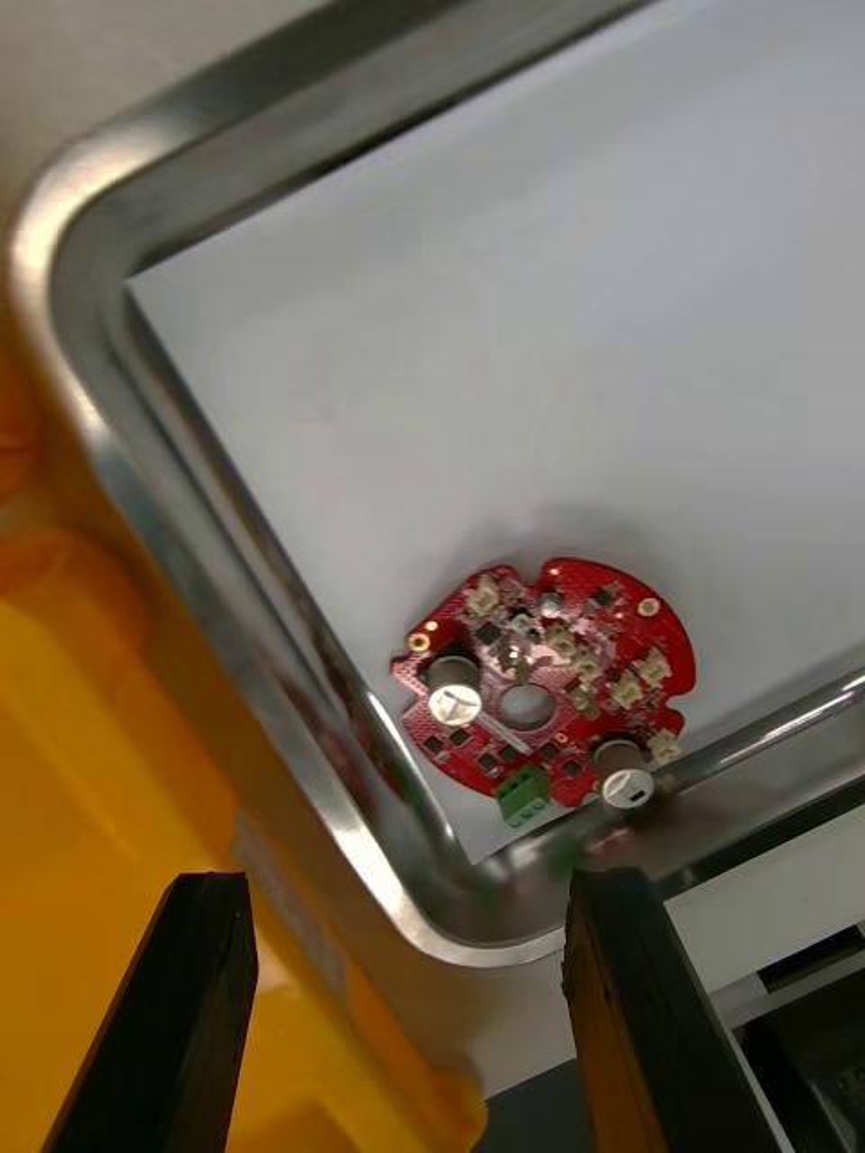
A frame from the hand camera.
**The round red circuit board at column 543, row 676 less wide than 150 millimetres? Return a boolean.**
True

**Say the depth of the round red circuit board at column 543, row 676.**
21.7 centimetres.

